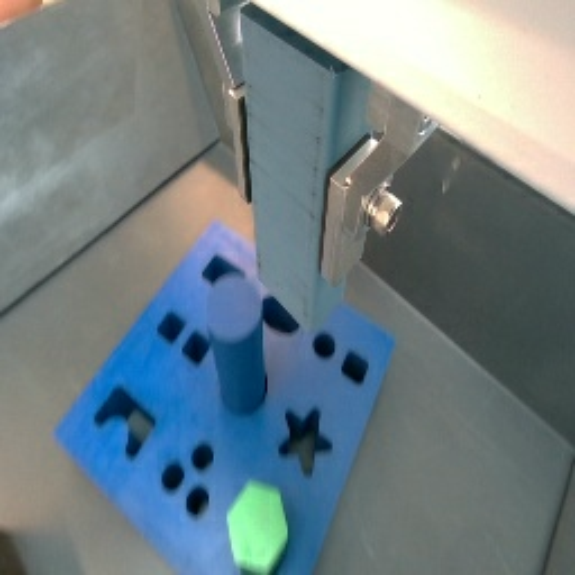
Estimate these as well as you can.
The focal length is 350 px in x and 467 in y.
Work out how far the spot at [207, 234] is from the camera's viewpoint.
around 40.3 cm
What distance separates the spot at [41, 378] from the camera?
around 37.5 cm
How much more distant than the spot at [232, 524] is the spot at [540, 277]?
around 9.7 cm
